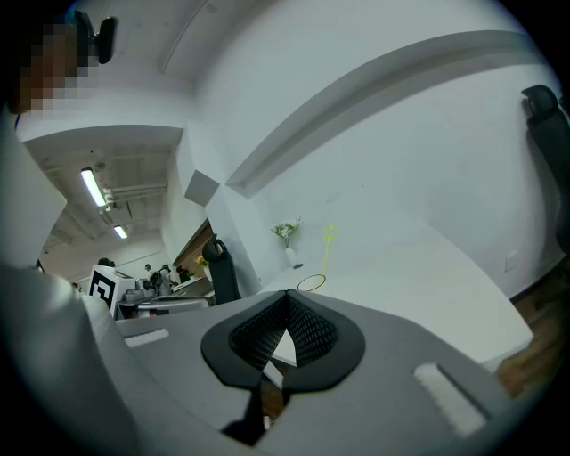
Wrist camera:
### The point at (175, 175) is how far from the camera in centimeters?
185.9 centimetres, roughly.

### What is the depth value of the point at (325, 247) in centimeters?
75.2 centimetres.

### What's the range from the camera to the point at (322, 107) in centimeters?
About 53.0 centimetres from the camera.

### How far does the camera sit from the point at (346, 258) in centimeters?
59.1 centimetres from the camera.

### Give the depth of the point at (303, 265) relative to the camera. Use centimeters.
Depth: 77.8 centimetres.

